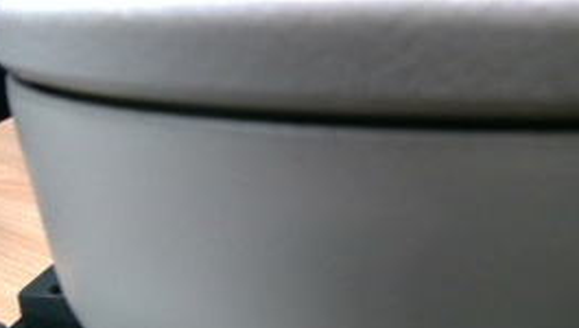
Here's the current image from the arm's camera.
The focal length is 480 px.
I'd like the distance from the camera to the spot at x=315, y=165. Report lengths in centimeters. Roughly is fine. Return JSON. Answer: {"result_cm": 4}
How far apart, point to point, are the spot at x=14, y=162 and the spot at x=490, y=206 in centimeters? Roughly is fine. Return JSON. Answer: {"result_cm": 47}
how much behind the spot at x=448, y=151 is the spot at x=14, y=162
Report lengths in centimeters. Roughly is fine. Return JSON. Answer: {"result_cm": 40}
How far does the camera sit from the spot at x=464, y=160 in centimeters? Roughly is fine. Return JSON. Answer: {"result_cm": 4}
